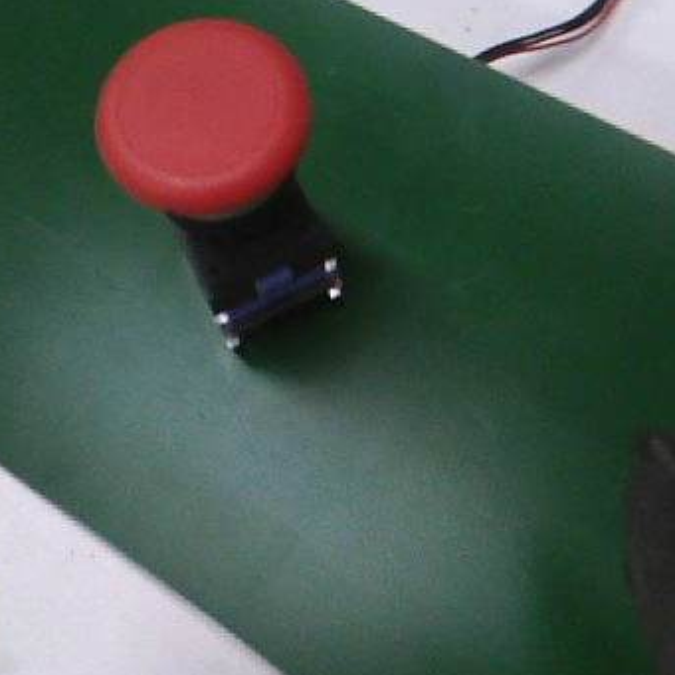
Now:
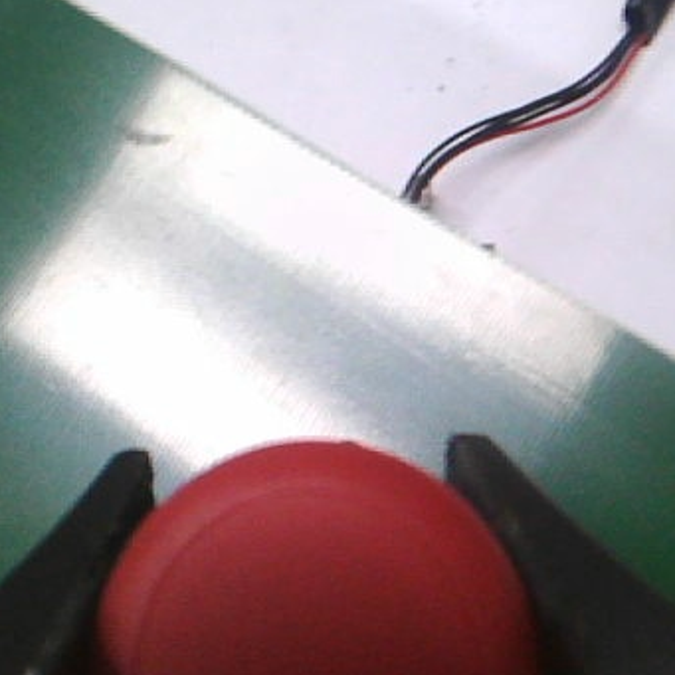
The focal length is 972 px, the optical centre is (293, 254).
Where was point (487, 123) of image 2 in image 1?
[509, 44]
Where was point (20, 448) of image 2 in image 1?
hidden
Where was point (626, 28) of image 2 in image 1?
out of view
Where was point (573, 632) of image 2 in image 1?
on the gripper
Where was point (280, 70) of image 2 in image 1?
hidden
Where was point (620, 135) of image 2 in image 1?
[608, 60]
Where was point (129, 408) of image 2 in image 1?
hidden
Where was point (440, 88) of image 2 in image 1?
[466, 30]
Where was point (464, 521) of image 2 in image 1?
on the gripper
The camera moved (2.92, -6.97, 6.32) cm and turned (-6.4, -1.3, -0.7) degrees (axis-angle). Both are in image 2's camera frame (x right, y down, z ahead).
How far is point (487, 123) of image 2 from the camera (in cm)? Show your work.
Same point in image 1: (509, 44)
Lens distortion: small
With the camera's turn undone = (509, 44) rotated by (6.4, 1.3, 0.7) degrees = (543, -72)
Parallax in y = -72 - 123 = -195 px
Pixels from centre = -72 - 254 = -326 px
Depth = (focal length · move down - pixels from centre · move ahead) / parallax = (972 · (-6.97) - (-326) · 6.32) / (-195) = (-6774.84 - (-2060.32)) / (-195) = -4714.52 / (-195) = 24.2 cm
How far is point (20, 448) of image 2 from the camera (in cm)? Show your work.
Same point in image 1: hidden, so can't triangulate
Estimated depth ≈ 17.4 cm
